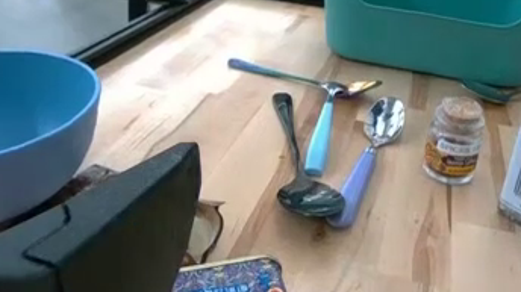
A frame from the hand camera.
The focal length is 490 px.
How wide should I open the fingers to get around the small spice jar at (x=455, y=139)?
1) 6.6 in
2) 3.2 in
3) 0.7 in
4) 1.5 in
4) 1.5 in

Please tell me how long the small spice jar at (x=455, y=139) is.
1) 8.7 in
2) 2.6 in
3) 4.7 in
2) 2.6 in

